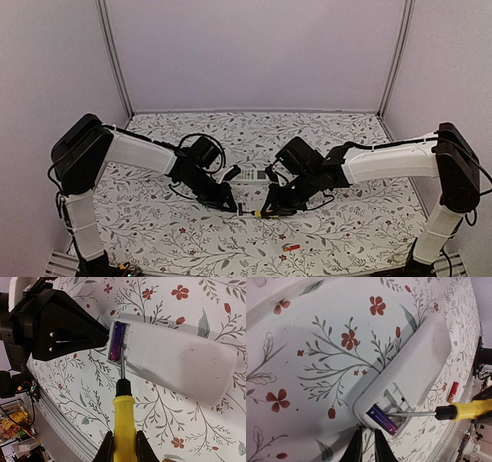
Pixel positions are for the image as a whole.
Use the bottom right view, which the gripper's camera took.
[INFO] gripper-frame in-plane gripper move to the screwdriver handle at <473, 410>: 9.9 cm to the right, 1.2 cm up
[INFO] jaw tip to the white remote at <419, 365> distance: 6.8 cm
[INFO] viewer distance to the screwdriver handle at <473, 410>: 9.2 cm
